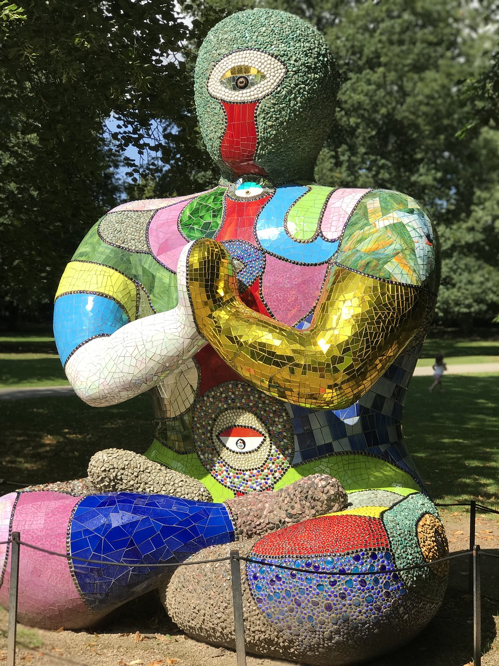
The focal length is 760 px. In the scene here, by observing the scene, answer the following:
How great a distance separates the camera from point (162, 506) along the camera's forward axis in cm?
302

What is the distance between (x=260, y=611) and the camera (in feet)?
9.24

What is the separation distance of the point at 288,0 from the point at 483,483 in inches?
789

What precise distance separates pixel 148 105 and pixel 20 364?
609 inches

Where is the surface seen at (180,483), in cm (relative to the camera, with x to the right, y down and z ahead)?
(-29, 63, 320)

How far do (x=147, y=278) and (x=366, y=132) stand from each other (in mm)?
19778

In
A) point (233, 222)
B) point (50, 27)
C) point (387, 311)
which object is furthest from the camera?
point (50, 27)

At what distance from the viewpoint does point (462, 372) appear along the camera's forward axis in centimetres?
1988

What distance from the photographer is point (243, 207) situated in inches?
131

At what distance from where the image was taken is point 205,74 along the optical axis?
335 centimetres

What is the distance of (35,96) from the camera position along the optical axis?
688 cm

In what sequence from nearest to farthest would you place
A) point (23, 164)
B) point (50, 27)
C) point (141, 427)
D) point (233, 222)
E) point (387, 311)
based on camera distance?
point (387, 311)
point (233, 222)
point (50, 27)
point (23, 164)
point (141, 427)

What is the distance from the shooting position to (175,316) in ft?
9.57

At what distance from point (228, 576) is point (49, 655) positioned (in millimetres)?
693

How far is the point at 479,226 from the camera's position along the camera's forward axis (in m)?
23.9

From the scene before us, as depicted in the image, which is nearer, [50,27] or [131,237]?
[131,237]

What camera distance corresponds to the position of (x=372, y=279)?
9.13 feet

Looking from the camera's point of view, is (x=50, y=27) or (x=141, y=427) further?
(x=141, y=427)

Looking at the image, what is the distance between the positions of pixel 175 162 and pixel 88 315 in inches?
156

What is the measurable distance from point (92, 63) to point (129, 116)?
55cm

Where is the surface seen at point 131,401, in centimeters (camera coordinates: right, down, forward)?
(-224, 130, 1452)

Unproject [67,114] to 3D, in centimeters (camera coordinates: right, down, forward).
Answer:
(-156, -187, 654)
